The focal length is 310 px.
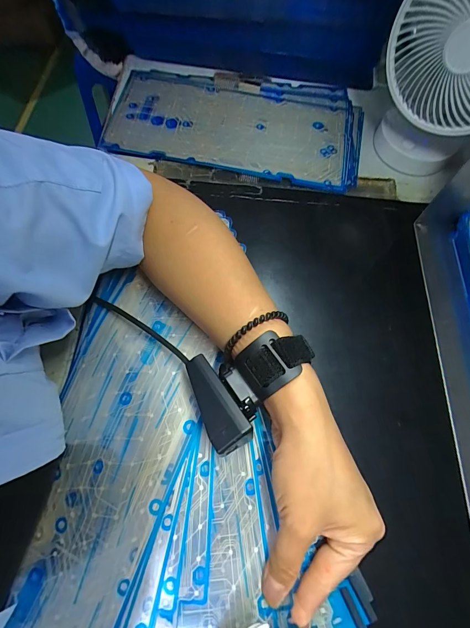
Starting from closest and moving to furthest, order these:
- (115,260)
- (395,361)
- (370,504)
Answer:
(370,504)
(115,260)
(395,361)

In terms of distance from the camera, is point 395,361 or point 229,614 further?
point 395,361

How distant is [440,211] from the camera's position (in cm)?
34.1

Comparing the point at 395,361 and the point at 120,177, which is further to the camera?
the point at 395,361

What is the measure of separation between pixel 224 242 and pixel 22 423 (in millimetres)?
184

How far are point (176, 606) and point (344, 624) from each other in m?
0.11

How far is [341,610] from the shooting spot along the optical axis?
197 millimetres

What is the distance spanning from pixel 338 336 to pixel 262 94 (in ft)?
1.13

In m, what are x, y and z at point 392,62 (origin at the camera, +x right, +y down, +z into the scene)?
(0.157, -0.251, 0.309)

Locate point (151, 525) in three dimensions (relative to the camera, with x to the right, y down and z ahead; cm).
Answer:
(-6.1, 15.4, 22.6)

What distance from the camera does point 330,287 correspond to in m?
0.33

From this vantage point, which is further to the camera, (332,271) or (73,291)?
(332,271)

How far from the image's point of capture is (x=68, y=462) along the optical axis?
0.828ft

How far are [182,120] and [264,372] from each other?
361 millimetres

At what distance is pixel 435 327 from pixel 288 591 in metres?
0.26

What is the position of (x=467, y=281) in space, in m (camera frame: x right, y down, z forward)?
(0.243, -0.034, 0.323)

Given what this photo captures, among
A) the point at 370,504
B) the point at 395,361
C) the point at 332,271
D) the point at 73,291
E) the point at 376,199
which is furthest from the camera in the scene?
the point at 376,199

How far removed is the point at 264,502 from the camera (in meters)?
0.22

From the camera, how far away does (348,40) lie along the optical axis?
41.3cm

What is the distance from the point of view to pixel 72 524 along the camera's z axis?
23.7cm

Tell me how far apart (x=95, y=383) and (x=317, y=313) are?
220 mm

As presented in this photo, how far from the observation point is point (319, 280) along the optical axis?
33.4cm

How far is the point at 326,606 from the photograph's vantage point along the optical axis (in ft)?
0.65
